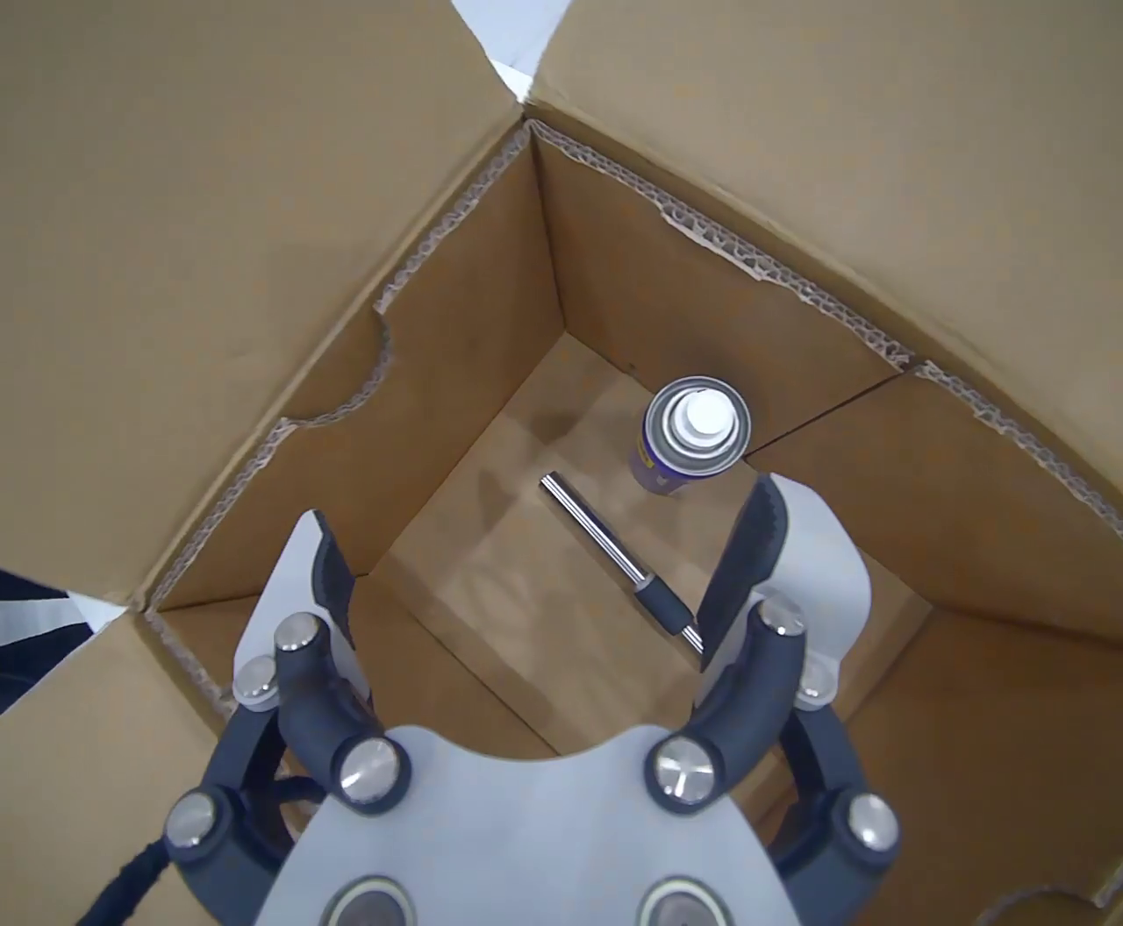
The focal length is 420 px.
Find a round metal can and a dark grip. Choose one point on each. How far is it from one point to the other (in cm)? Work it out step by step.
Round metal can: at (696, 429), depth ≈ 16.8 cm
Dark grip: at (661, 602), depth ≈ 25.3 cm
Difference in the image plane ≈ 9.8 cm
Depth difference = 25.3 − 16.8 = 8.5 cm
Total distance = √(difference in the image plane² + depth difference²) = √(9.8² + 8.5²) = 13.0 cm
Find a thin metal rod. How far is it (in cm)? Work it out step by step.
Location: (559, 490)
Edges: (545, 474), (644, 581)
Size in pixels = √((644 − 545)² + (581 − 474)²) = 146 px
Physical size ≈ 9.0 cm
Depth = focal length × physical size ÷ size in pixels = 420 × 9.0 ÷ 146 = 25.9 cm
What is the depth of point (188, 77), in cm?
9.3
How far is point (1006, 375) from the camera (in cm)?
10.4
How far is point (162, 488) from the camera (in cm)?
13.2
